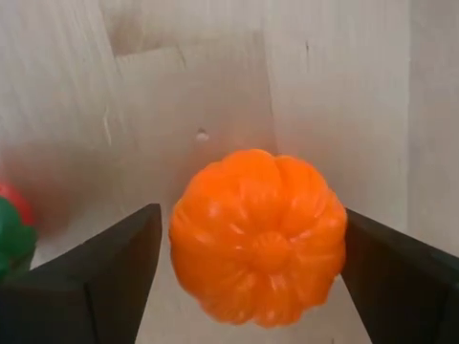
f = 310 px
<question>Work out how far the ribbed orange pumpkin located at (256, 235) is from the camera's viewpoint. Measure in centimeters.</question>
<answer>8.5 cm</answer>
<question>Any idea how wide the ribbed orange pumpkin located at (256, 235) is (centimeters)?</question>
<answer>5.1 cm</answer>
